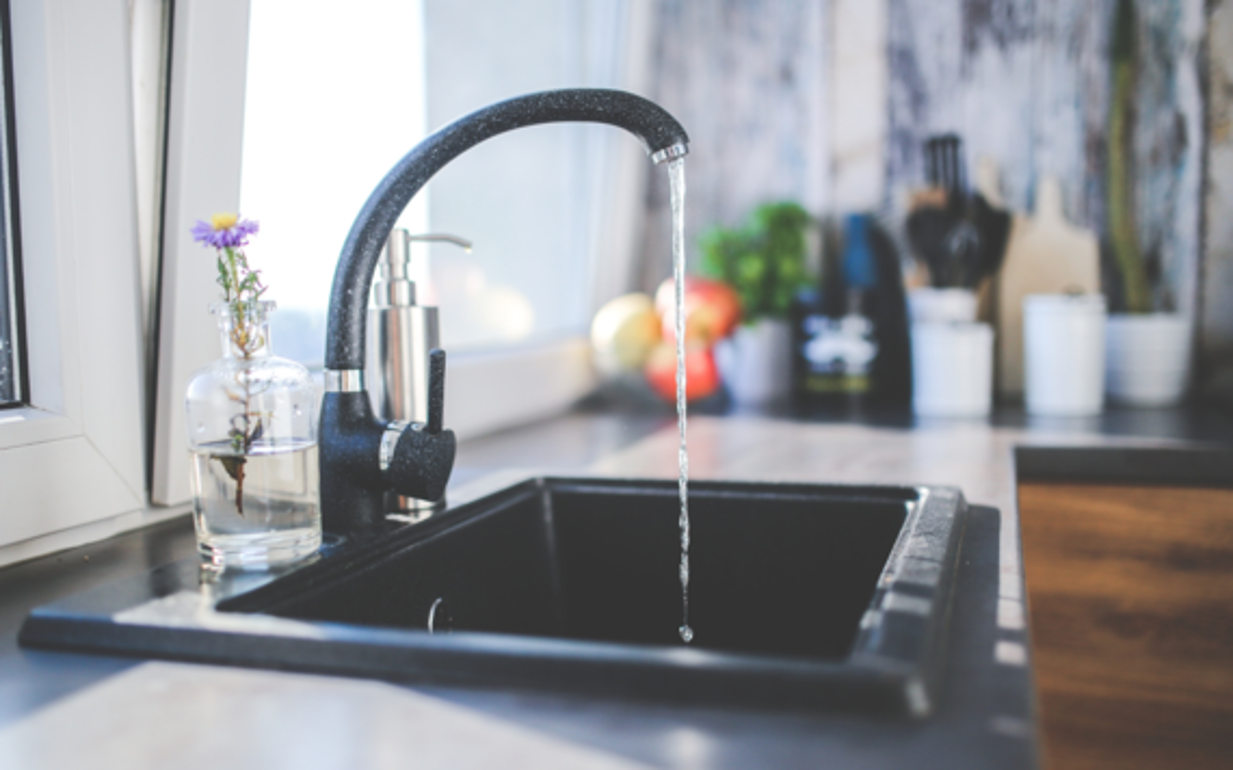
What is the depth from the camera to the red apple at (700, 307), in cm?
193.3
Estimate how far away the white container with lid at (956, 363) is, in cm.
174.9
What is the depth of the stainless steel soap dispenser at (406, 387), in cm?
89.3
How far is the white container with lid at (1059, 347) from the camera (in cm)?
171.9
